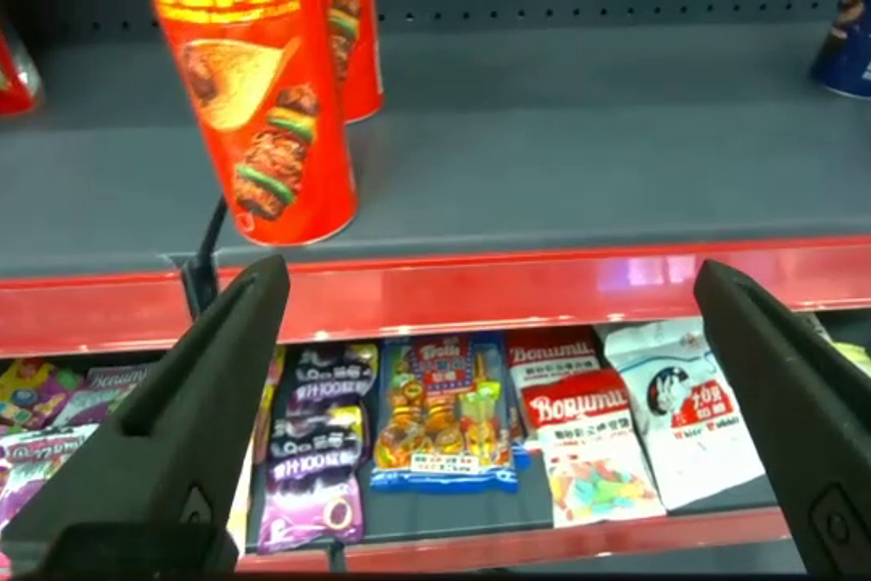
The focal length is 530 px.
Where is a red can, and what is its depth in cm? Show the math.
Position in the image: (263, 113)
Edges: (200, 127), (340, 103)
Size in the image = √((340 − 200)² + (127 − 103)²) = 142 px
True size ≈ 6.0 cm
Distance from the camera = focal length × true size ÷ size in the image = 530 × 6.0 ÷ 142 = 22.4 cm
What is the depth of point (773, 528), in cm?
59.7
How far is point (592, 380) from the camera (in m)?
0.640
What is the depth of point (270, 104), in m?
0.214
